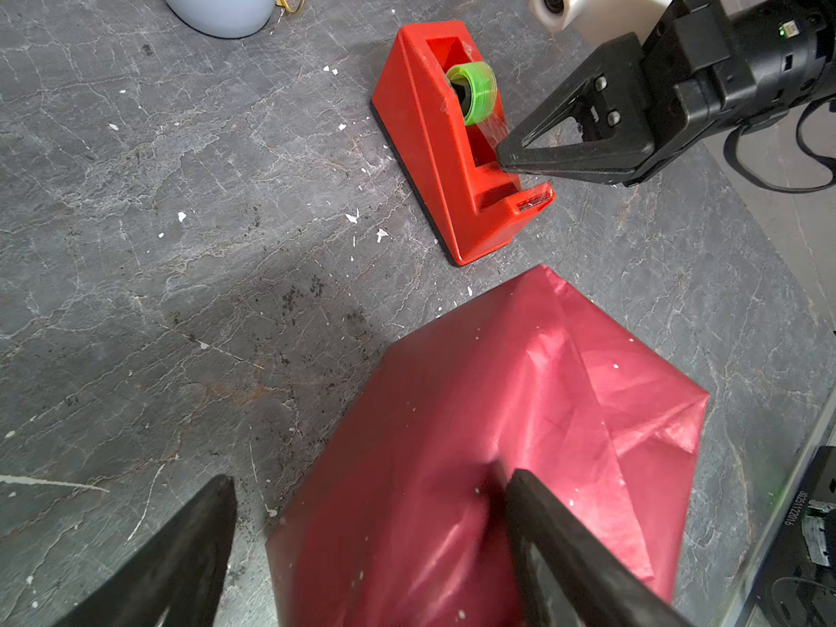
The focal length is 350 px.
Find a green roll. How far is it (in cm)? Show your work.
Position in the image: (474, 92)
Endpoints: (459, 98), (495, 83)
Apparent span = √((495 − 459)² + (98 − 83)²) = 39 px
Physical span ≈ 2.6 cm
Depth = focal length × physical span / apparent span = 350 × 2.6 / 39 = 23.3 cm
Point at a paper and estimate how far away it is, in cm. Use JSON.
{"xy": [495, 414], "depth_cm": 9.7}
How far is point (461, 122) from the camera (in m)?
0.233
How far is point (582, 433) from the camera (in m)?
0.100
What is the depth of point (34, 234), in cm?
19.1
